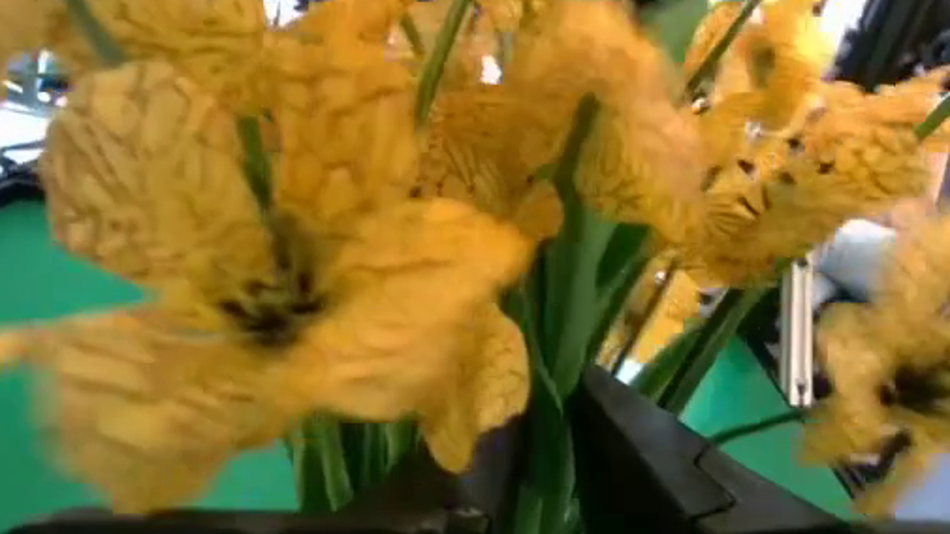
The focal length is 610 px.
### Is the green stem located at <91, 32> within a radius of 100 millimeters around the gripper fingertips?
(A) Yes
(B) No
A

